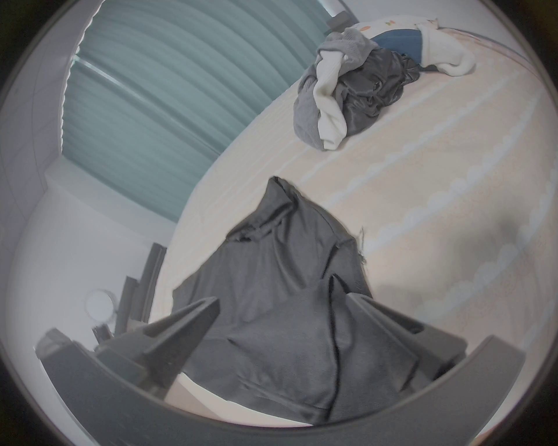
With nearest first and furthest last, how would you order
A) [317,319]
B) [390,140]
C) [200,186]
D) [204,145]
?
1. [317,319]
2. [390,140]
3. [200,186]
4. [204,145]

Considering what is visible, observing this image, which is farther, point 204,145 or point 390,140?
point 204,145

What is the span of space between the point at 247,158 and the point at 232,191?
0.159 m

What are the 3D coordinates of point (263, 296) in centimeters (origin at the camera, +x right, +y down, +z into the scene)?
(-2.0, 9.9, 19.1)

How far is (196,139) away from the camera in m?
1.338

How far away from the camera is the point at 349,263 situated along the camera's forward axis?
0.137m

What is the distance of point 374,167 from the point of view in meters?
0.164

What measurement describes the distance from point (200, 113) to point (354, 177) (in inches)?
63.92

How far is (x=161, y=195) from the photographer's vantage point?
184.3 cm

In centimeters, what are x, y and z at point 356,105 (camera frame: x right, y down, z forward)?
(11.7, -17.7, 17.6)

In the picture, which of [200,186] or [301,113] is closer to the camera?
[301,113]

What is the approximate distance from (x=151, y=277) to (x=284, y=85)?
285.2 cm

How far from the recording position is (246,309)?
7.88 inches

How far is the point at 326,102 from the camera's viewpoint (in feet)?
0.599

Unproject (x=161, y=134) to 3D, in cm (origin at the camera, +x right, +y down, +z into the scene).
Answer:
(-124.8, -94.5, 121.1)

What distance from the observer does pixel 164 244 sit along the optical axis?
6.775 ft

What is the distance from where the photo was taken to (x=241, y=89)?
1.040 metres

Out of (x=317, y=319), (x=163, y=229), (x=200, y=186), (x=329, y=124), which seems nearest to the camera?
(x=317, y=319)

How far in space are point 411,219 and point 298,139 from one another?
30.4cm

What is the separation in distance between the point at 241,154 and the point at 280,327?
2.235 feet

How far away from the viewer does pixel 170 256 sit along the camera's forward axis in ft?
2.702

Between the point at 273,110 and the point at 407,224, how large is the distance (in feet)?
2.876

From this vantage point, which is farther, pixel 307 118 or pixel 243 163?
pixel 243 163
